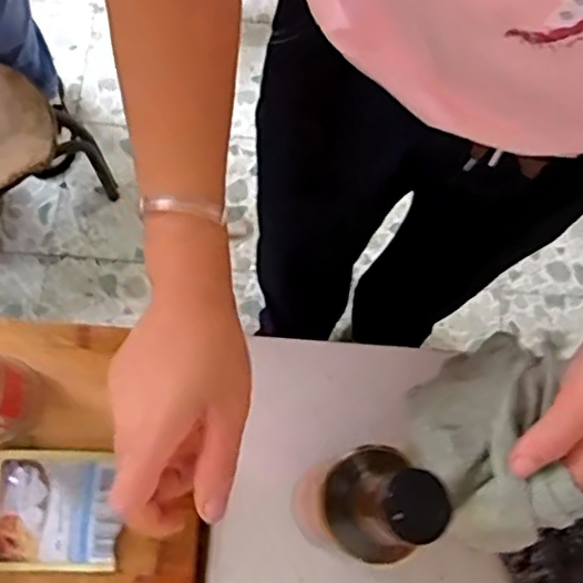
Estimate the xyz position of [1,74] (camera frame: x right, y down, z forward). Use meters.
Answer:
(-0.491, -0.368, 1.134)

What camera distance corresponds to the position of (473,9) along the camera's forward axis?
0.29 m

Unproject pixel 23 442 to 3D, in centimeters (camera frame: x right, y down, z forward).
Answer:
(-20.4, 11.4, 52.7)

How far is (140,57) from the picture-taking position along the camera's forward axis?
1.109 ft

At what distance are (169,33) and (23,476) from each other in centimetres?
35.6

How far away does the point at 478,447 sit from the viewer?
411mm

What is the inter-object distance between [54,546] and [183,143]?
1.069 ft

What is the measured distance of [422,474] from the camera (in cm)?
30.3

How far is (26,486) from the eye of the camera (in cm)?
52.0

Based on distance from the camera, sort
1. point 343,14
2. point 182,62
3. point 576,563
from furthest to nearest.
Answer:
point 576,563 > point 343,14 > point 182,62

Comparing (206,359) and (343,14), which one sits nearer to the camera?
(206,359)

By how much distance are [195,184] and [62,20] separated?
1.37 m

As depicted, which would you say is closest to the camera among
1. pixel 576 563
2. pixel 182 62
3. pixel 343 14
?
pixel 182 62

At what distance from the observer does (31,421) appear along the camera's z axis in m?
0.53

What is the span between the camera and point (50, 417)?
0.53 metres

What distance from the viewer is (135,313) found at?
4.390 feet

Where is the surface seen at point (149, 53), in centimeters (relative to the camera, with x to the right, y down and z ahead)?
(-7.2, -12.0, 33.6)

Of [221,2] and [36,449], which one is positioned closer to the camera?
[221,2]

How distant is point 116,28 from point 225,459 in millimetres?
226

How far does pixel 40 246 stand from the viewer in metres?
1.37

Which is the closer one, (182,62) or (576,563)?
(182,62)

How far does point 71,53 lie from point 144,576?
129.2 cm

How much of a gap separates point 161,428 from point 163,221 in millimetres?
106
